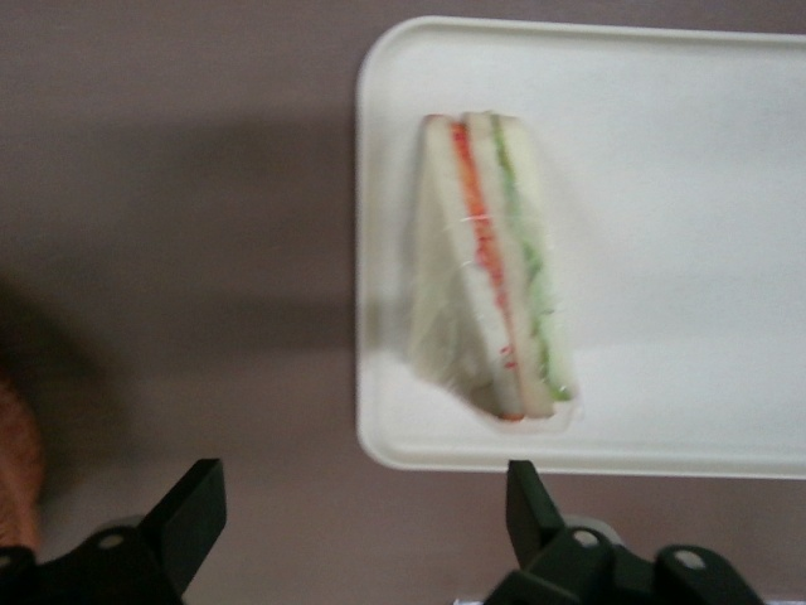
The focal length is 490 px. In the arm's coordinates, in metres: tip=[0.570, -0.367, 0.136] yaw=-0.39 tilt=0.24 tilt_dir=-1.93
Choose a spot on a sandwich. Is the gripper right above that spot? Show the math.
Sandwich: at (491, 279)
Spot straight below the gripper: (382, 306)
Offset right in the picture: about 0.059 m
Offset up in the picture: about 0.025 m
Picture right, in the arm's axes = (cos(yaw), sin(yaw)) = (cos(-0.39), sin(-0.39)) = (0.925, -0.380)
Picture up, in the arm's axes = (-sin(yaw), cos(yaw)) = (0.380, 0.925)
Move = offset right * picture right + offset up * picture up = 0.059 * (0.925, -0.380) + 0.025 * (0.380, 0.925) = (0.064, 0.001) m
Target = tip + move = (0.570, -0.367) + (0.064, 0.001) = (0.634, -0.366) m
Distance to move = sqrt(0.064^2 + 0.001^2) = 0.064 m
Lined up (within 0.02 m)? 0.064 >= 0.02, so no
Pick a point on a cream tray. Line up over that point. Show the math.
Cream tray: at (680, 151)
Spot straight below the gripper: (382, 306)
Offset right in the picture: about 0.160 m
Offset up in the picture: about 0.087 m
Picture right, in the arm's axes = (cos(yaw), sin(yaw)) = (cos(-0.39), sin(-0.39)) = (0.925, -0.380)
Picture up, in the arm's axes = (-sin(yaw), cos(yaw)) = (0.380, 0.925)
Move = offset right * picture right + offset up * picture up = 0.160 * (0.925, -0.380) + 0.087 * (0.380, 0.925) = (0.181, 0.020) m
Target = tip + move = (0.570, -0.367) + (0.181, 0.020) = (0.751, -0.347) m
Distance to move = sqrt(0.181^2 + 0.020^2) = 0.182 m
Already lined up (within 0.02 m)? 0.182 >= 0.02, so no
